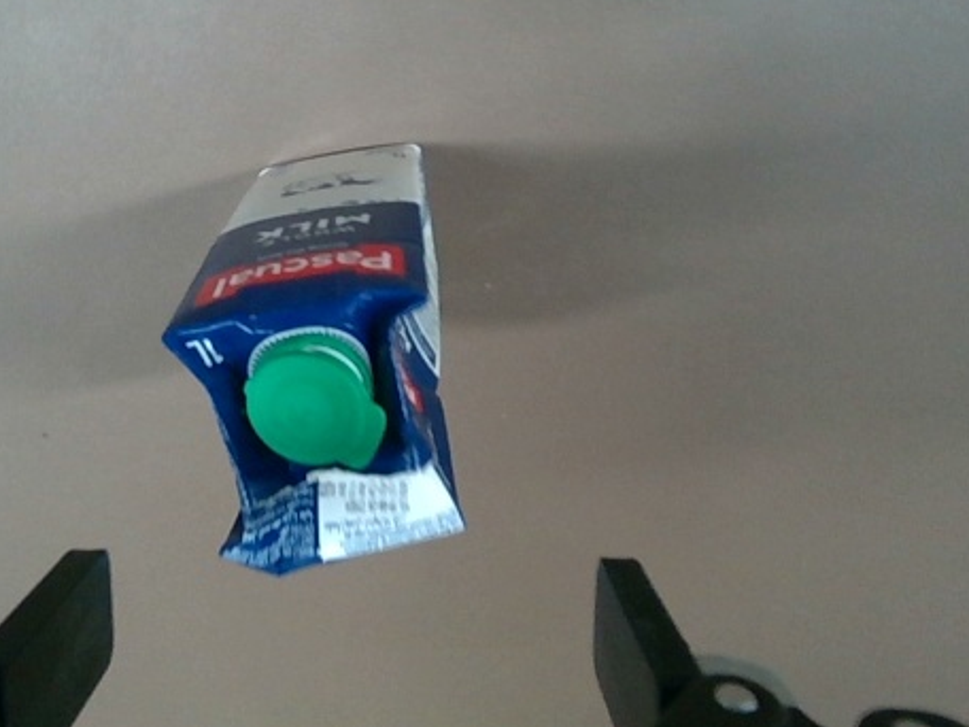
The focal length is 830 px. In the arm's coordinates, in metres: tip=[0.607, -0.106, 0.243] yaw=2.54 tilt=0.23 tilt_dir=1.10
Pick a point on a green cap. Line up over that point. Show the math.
Green cap: pixel (317, 415)
Going straight down, the gripper lands at: (359, 482)
Error right in the image: about -0.009 m
Error up in the image: about 0.019 m
Image right, in the arm's axes = (cos(yaw), sin(yaw)) = (cos(2.54), sin(2.54)) = (-0.824, 0.566)
Image up, in the arm's axes = (-sin(yaw), cos(yaw)) = (-0.566, -0.824)
Move = error right * image right + error up * image up = -0.009 * (-0.824, 0.566) + 0.019 * (-0.566, -0.824) = (-0.003, -0.021) m
New position = tip + move = (0.607, -0.106) + (-0.003, -0.021) = (0.604, -0.127) m
Length of the move = sqrt((-0.003)^2 + (-0.021)^2) = 0.021 m
Already lined up (within 0.02 m)? 0.021 >= 0.02, so no
